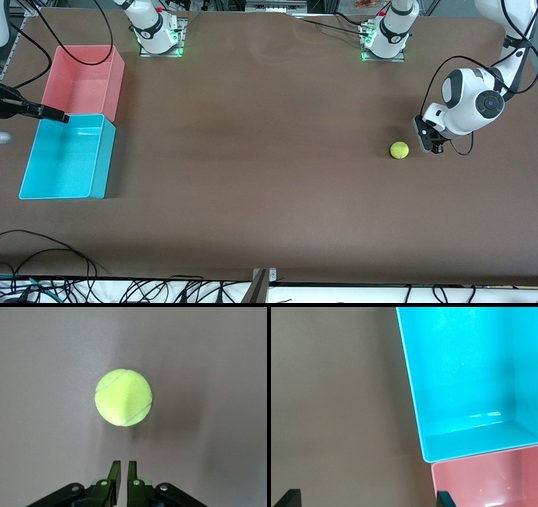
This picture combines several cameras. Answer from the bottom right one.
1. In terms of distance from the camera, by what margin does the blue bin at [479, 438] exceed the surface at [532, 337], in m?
0.067 meters
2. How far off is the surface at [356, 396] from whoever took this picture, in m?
0.514 meters
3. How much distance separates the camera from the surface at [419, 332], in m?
0.484 meters
